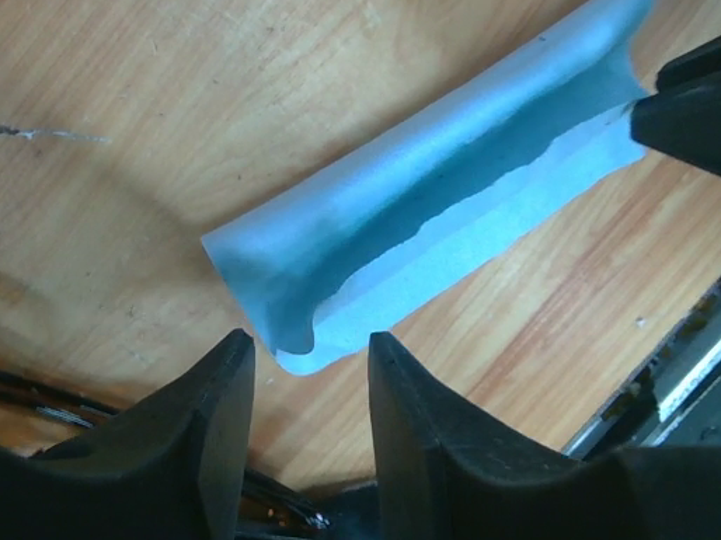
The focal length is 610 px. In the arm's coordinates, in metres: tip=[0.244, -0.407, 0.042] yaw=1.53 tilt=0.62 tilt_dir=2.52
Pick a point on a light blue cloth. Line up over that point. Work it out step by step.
Light blue cloth: at (345, 253)
Where the gripper would land: (283, 302)
Error right in the picture ≈ 0.018 m
Error up in the picture ≈ 0.013 m
Picture right, in the arm's axes = (cos(yaw), sin(yaw)) = (cos(1.53), sin(1.53)) = (0.041, 0.999)
Picture up, in the arm's axes = (-sin(yaw), cos(yaw)) = (-0.999, 0.041)
Move = error right × picture right + error up × picture up = 0.018 × (0.041, 0.999) + 0.013 × (-0.999, 0.041) = (-0.012, 0.019) m
Goal = tip + move = (0.244, -0.407) + (-0.012, 0.019) = (0.232, -0.388) m
Length of the move = √((-0.012)² + 0.019²) = 0.022 m
Lined up before the move (within 0.02 m)? 0.022 ≥ 0.02, so no
